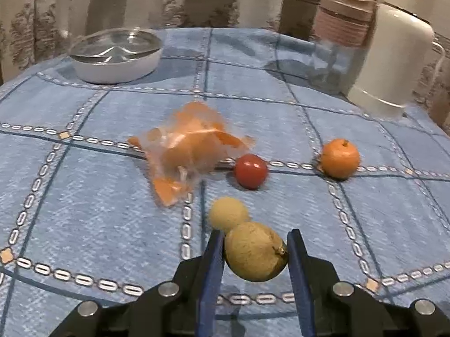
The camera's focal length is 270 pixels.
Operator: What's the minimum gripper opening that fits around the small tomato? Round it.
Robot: 0.03 m
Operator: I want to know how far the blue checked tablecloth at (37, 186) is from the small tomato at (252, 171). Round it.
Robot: 0.18 m
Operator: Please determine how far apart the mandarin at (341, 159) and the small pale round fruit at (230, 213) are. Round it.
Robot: 0.12 m
